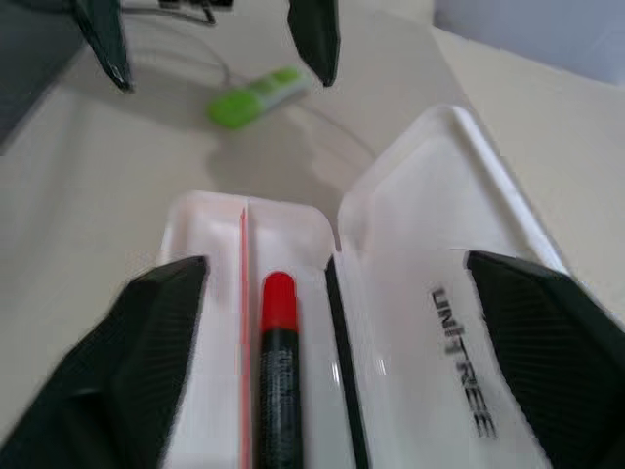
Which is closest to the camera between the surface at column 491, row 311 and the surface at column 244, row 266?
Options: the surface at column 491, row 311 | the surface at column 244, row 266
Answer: the surface at column 491, row 311
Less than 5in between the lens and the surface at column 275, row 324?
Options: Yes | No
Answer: No
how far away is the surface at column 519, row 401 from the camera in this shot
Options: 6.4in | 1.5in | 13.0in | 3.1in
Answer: 3.1in
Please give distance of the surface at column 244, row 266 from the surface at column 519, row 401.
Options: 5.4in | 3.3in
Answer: 5.4in
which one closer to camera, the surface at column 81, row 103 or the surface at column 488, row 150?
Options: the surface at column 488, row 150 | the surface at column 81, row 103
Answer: the surface at column 488, row 150
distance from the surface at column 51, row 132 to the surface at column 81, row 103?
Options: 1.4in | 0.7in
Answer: 1.4in
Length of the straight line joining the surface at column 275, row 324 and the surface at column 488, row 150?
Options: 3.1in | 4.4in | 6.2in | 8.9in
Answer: 4.4in
